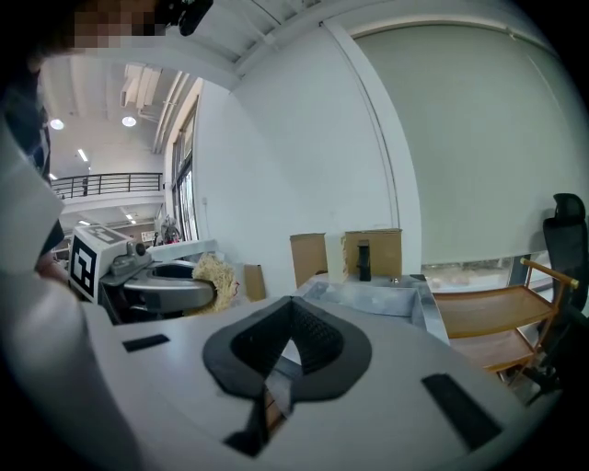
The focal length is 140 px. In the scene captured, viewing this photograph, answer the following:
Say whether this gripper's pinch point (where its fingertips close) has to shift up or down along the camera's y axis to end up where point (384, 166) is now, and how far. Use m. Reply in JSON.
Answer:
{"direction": "up", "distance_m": 0.350}

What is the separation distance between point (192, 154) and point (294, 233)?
2.31m

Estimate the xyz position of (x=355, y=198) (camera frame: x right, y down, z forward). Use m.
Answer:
(0.299, -0.162, 0.647)

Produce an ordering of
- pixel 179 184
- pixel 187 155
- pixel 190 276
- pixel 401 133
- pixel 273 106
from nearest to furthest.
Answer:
pixel 190 276 → pixel 401 133 → pixel 273 106 → pixel 187 155 → pixel 179 184

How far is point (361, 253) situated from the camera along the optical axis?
0.53 m

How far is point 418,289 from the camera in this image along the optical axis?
1.252 ft

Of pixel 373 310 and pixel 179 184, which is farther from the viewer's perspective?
pixel 179 184

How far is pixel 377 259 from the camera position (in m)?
0.58

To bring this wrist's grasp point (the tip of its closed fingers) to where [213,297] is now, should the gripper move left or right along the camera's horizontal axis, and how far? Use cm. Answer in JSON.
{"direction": "left", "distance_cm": 8.1}

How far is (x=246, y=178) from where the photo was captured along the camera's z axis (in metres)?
1.09

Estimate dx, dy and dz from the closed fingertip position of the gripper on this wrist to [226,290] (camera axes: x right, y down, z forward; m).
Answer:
(-0.065, 0.010, 0.026)

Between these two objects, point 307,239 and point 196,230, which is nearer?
point 307,239

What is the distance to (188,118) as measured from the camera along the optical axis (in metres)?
2.90

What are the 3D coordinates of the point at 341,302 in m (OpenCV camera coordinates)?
(0.209, 0.319, 0.566)

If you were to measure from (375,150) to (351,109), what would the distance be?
277mm

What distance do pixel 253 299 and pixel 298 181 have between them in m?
1.06

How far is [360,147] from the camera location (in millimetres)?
594

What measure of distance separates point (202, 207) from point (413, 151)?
220.4 centimetres

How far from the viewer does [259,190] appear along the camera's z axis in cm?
101.6

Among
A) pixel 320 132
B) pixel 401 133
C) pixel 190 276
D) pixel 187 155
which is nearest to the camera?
pixel 190 276

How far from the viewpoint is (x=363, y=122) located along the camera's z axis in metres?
0.56

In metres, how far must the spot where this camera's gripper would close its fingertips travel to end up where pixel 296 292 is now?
0.48

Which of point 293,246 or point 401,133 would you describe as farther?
point 293,246

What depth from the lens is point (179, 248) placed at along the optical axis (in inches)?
34.46

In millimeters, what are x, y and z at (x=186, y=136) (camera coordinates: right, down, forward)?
(-3306, -2877, 3105)

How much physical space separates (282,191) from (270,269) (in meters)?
0.59

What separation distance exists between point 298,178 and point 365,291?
0.69 meters
